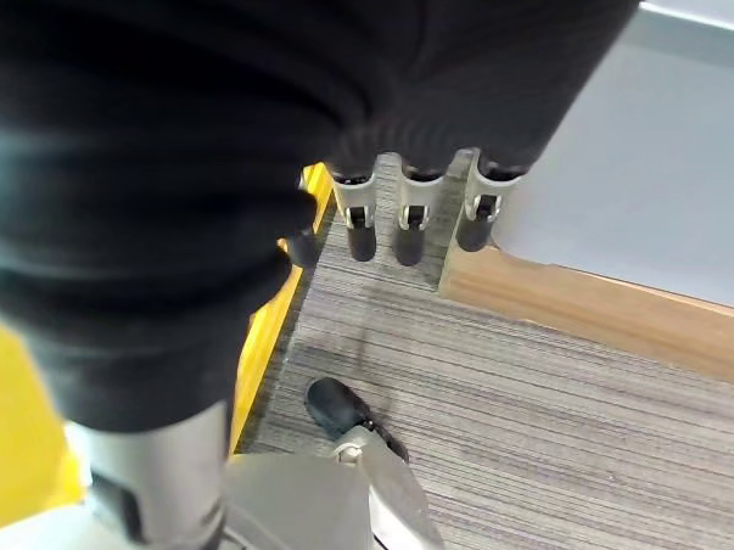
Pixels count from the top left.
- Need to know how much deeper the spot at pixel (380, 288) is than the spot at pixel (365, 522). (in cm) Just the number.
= 49.4
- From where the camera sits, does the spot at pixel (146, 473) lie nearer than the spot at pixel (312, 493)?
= Yep
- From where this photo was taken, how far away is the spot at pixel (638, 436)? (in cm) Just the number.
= 60.9
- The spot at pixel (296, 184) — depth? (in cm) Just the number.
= 7.4
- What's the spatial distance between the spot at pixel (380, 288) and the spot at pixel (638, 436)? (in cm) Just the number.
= 48.1
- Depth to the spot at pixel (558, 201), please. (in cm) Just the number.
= 40.9
